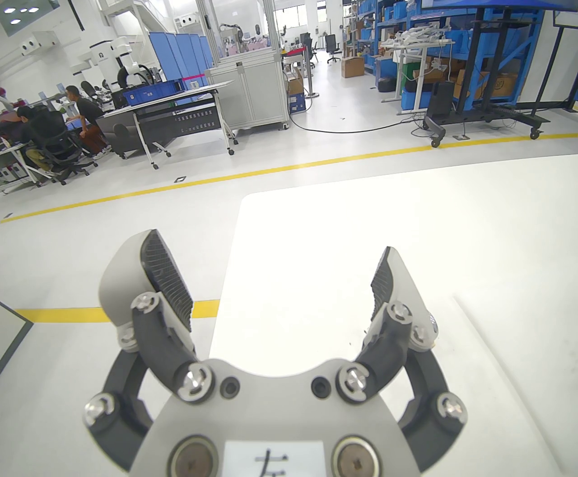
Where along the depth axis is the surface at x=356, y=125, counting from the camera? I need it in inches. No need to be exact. Approx. 107 in.
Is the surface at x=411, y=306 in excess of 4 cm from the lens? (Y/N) Y.
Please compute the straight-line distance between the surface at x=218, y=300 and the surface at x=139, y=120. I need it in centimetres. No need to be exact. Approx. 268 cm.
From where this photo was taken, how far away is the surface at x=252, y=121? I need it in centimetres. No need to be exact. Approx. 301 cm.
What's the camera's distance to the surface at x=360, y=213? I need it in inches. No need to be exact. Approx. 17 in.
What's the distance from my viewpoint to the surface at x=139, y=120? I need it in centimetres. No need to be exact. Approx. 256 cm.
